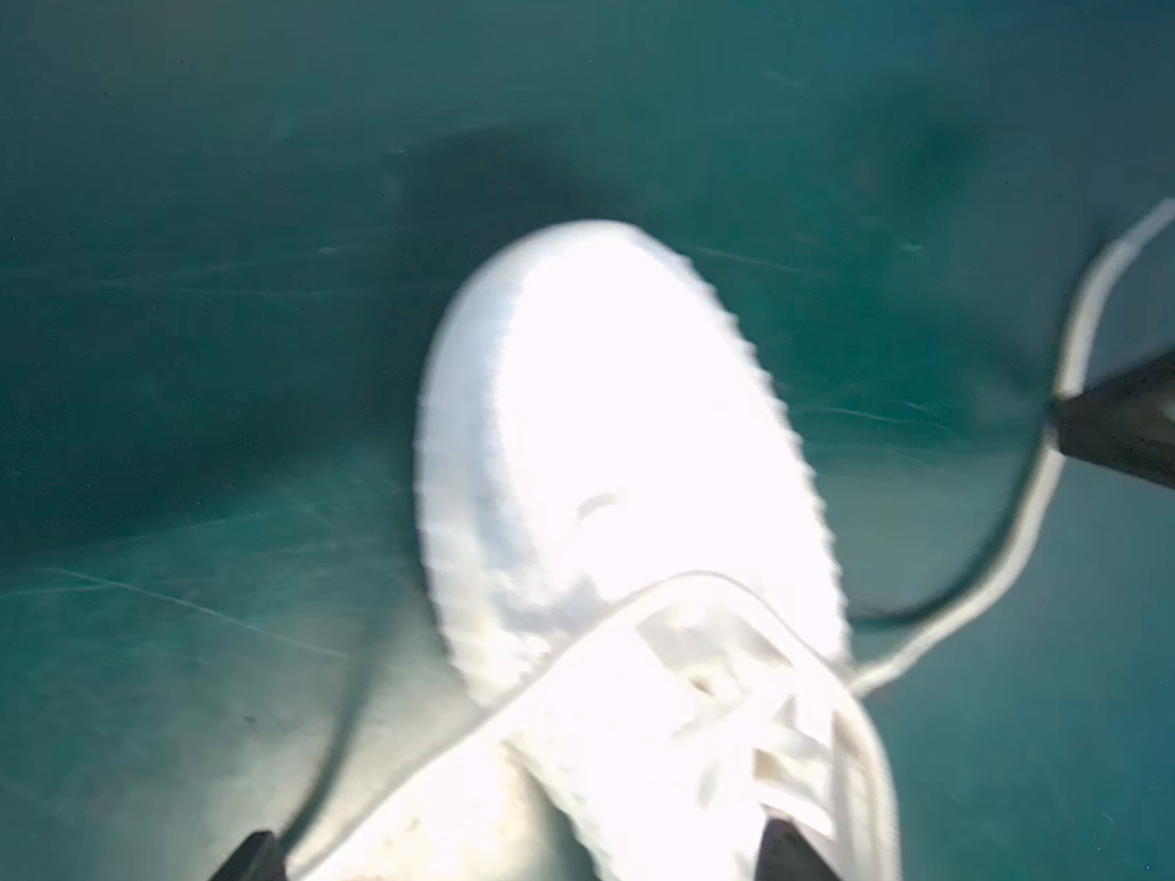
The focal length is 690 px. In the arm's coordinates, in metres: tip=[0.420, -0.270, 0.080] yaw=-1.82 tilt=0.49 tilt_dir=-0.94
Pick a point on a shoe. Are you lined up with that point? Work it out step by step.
Shoe: pixel (615, 474)
Spot straight below the gripper: (409, 659)
Gap right in the image ≈ 0.036 m
Gap up in the image ≈ 0.042 m
Image right, in the arm's axes = (cos(yaw), sin(yaw)) = (cos(-1.82), sin(-1.82)) = (-0.247, -0.969)
Image up, in the arm's axes = (-sin(yaw), cos(yaw)) = (0.969, -0.247)
Move = gap right × image right + gap up × image up = 0.036 × (-0.247, -0.969) + 0.042 × (0.969, -0.247) = (0.032, -0.045) m
Target = tip + move = (0.420, -0.270) + (0.032, -0.045) = (0.452, -0.315) m
Distance to move = √(0.032² + (-0.045)²) = 0.055 m
Lined up (within 0.02 m)? 0.055 ≥ 0.02, so no
